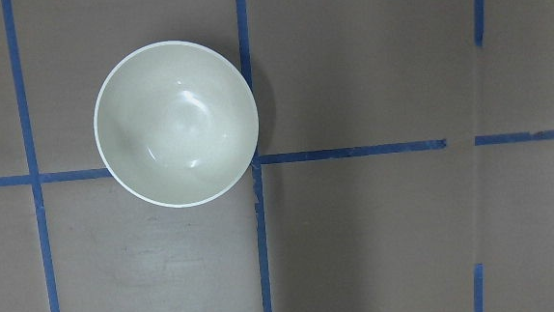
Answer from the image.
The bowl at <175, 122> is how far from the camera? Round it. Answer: Roughly 47 cm.
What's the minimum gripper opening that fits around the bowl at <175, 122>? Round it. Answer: Roughly 15 cm.
